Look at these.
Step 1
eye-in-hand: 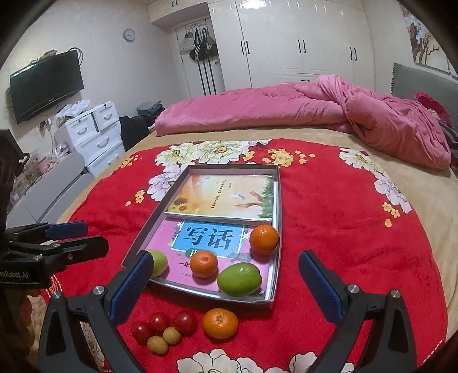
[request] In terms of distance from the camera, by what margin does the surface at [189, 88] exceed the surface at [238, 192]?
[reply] approximately 2.545 m
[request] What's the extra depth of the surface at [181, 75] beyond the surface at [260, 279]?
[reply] approximately 2.497 m
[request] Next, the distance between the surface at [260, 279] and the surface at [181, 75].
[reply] approximately 3.669 m
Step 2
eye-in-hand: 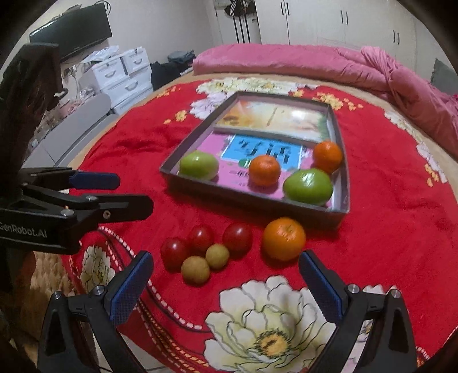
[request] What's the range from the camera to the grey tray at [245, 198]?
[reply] approximately 0.179 m
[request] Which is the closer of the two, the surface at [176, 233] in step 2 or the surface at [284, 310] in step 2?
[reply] the surface at [284, 310] in step 2
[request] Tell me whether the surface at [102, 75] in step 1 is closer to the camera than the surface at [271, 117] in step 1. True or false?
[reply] false
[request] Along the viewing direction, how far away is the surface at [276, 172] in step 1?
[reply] approximately 0.388 m
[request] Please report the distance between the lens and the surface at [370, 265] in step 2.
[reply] approximately 0.125 m
